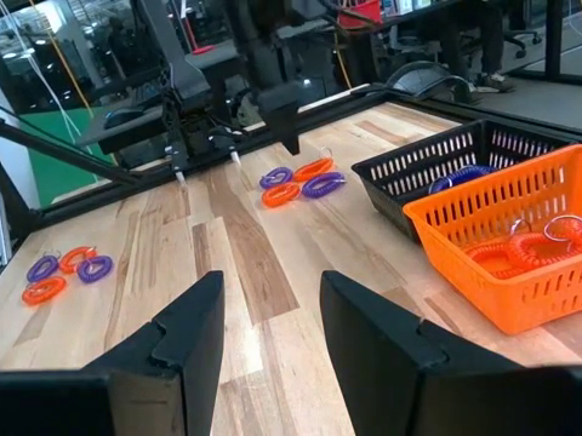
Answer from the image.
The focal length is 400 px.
In the photo, the orange basket @ (566, 182) is found to the right of the gripper.
To line the gripper up with the black basket @ (399, 173), it needs to move sixteen centimetres right.
From the fingertips, the distance to the orange keychain @ (284, 193) comes to forty-three centimetres.
The separation between the fingertips and the purple spring keychain @ (324, 183) measures forty-three centimetres.
